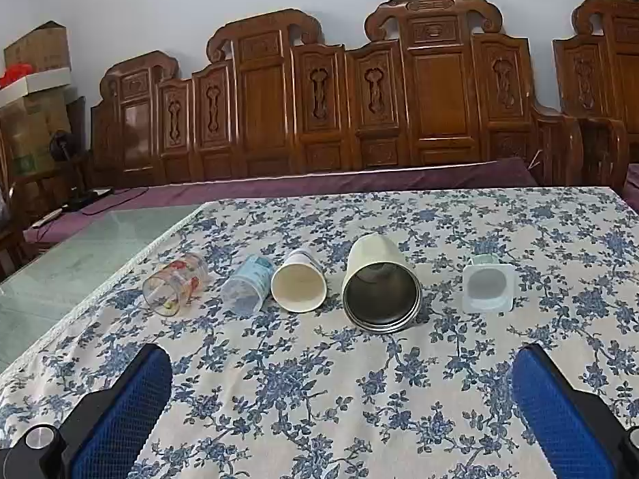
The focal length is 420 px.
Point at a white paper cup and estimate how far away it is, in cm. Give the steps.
Position in the image: (299, 286)
Edges: (280, 265), (320, 305)
Span in the image = sqrt((320 - 280)**2 + (305 - 265)**2) = 57 px
True span ~ 7.5 cm
Depth = focal length * true span / span in the image = 420 * 7.5 / 57 = 55.3 cm
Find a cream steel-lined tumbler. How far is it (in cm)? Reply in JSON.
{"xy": [379, 283], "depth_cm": 48.7}
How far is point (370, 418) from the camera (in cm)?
36.5
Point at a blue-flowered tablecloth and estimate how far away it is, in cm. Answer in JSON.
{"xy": [379, 421], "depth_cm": 35.8}
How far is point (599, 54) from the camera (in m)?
1.26
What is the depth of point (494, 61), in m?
1.39
